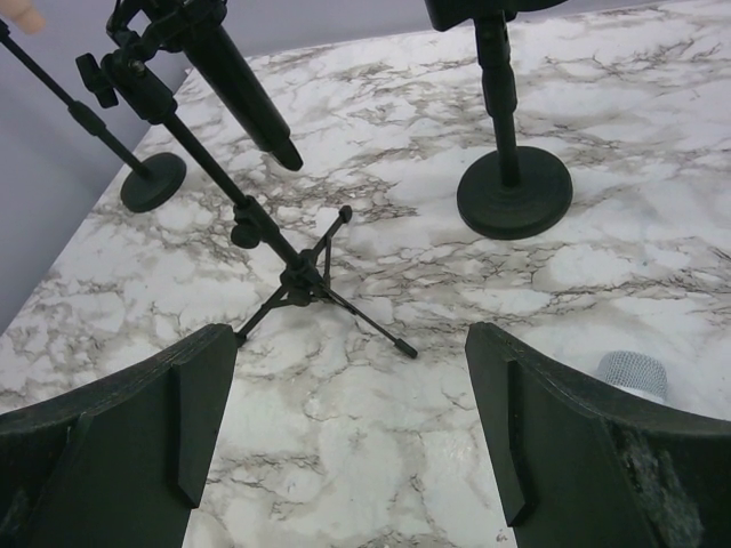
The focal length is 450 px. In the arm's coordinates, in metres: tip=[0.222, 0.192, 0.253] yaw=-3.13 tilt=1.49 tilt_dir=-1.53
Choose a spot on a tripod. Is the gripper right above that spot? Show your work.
Tripod: pixel (299, 280)
Going straight down, the gripper lands at: (469, 474)
Error right in the image ≈ -0.118 m
Error up in the image ≈ 0.159 m
Image right, in the arm's axes = (cos(yaw), sin(yaw)) = (cos(-3.13), sin(-3.13)) = (-1.000, -0.012)
Image up, in the arm's axes = (-sin(yaw), cos(yaw)) = (0.012, -1.000)
Move = error right * image right + error up * image up = -0.118 * (-1.000, -0.012) + 0.159 * (0.012, -1.000) = (0.120, -0.158) m
Goal = tip + move = (0.222, 0.192) + (0.120, -0.158) = (0.342, 0.034) m
Distance to move = sqrt(0.120^2 + (-0.158)^2) = 0.198 m
Lined up (within 0.02 m)? 0.198 >= 0.02, so no
